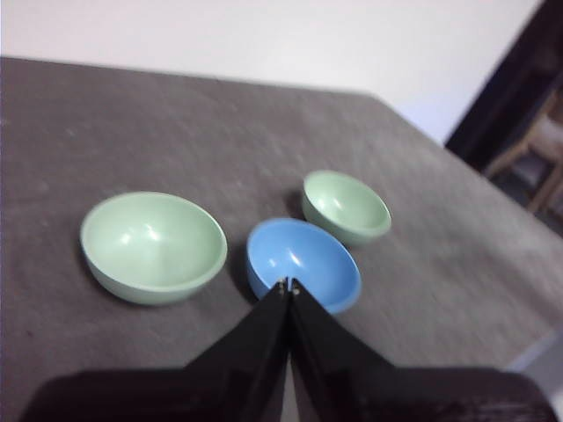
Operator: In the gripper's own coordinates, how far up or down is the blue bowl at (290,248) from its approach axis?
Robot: 15.2cm down.
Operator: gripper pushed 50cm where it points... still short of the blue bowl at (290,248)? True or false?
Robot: False.
